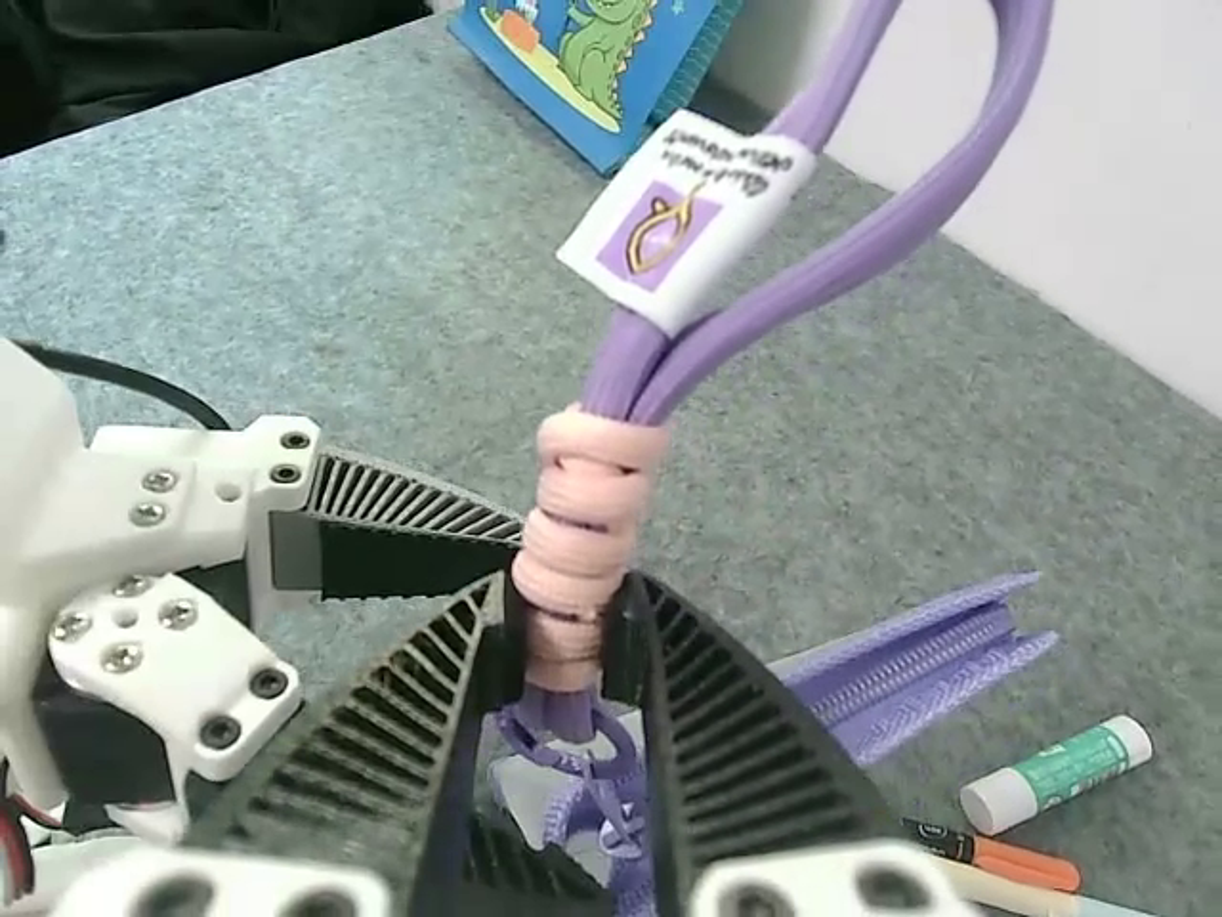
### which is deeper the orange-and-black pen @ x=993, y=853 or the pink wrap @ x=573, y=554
orange-and-black pen

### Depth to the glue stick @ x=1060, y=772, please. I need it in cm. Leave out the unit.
34.8

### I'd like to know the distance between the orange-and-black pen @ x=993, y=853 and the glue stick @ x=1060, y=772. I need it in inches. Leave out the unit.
1.7

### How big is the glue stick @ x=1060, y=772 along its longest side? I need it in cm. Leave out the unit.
8.6

